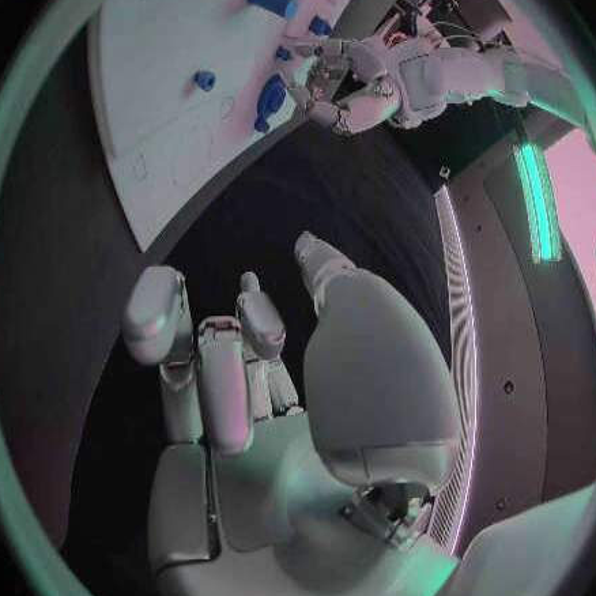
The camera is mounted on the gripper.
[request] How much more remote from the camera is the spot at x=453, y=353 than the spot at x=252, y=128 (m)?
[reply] 1.284 meters
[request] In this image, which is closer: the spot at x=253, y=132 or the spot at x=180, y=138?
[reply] The spot at x=180, y=138
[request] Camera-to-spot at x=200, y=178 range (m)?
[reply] 0.214 meters
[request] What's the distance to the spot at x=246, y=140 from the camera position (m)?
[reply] 0.265 meters
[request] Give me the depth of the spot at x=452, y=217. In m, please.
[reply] 2.111 meters
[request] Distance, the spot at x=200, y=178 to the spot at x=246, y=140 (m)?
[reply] 0.108 meters
